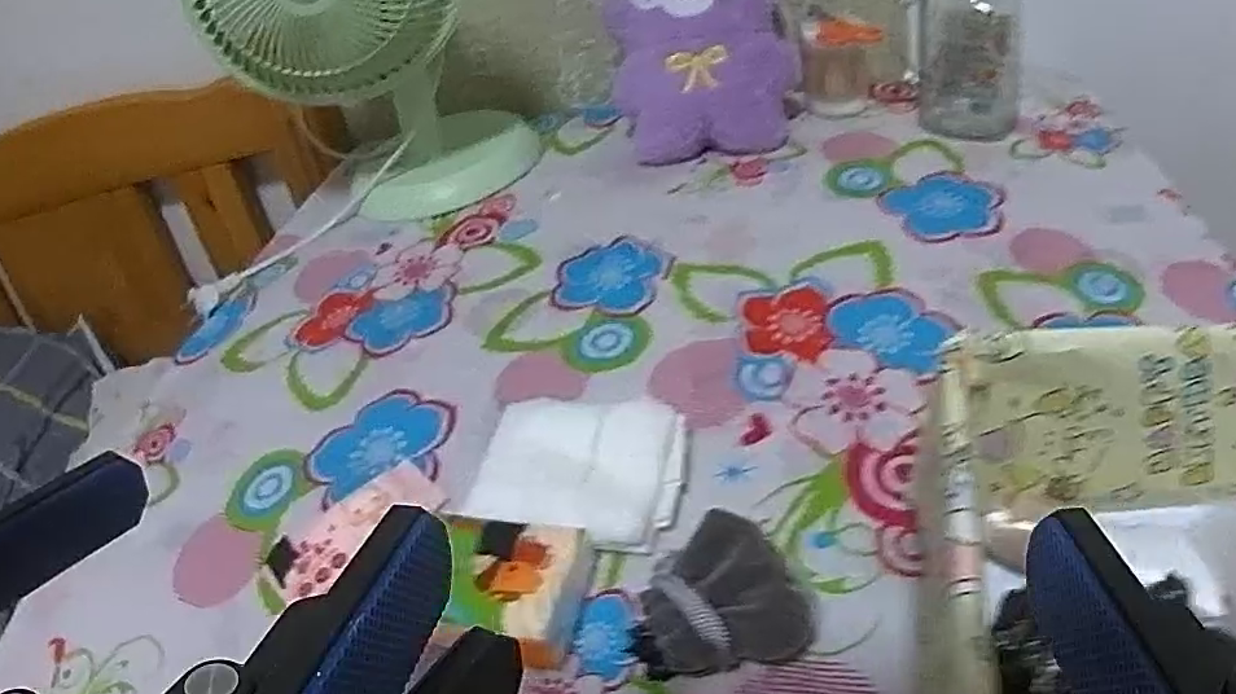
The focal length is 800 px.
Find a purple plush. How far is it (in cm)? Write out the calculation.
Position in the image: (698, 23)
Opposite edges: (618, 40), (779, 20)
Span in pixels = √((779 − 618)² + (40 − 20)²) = 162 px
Real span ≈ 12.5 cm
Depth = focal length × real span / span in pixels = 800 × 12.5 / 162 = 61.7 cm
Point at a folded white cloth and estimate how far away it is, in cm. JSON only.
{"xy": [590, 462], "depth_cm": 32.9}
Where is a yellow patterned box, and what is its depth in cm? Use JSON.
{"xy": [1157, 399], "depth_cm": 24.9}
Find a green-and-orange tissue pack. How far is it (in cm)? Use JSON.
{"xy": [507, 578], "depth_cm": 27.7}
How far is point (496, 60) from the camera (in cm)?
70.1
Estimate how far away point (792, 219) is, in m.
0.517
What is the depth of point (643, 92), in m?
0.584
